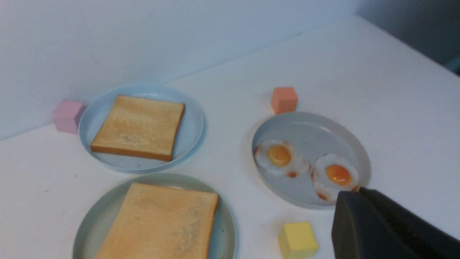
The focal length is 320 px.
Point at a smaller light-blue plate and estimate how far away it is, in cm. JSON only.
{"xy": [125, 164], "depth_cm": 46.6}
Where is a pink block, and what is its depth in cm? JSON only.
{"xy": [69, 110], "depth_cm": 48.9}
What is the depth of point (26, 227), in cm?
39.3
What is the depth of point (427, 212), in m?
0.48
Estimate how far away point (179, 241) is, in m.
0.36
